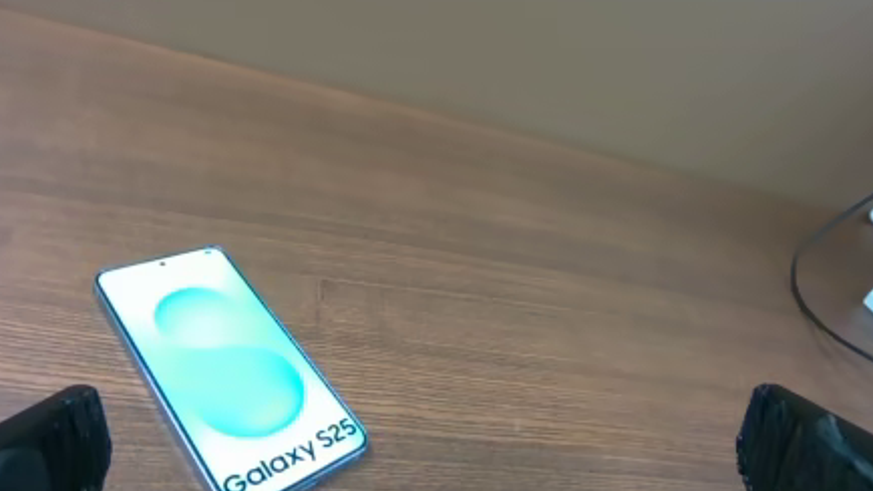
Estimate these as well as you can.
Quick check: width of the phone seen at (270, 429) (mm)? 69 mm
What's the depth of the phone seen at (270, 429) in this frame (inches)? 10.9 in
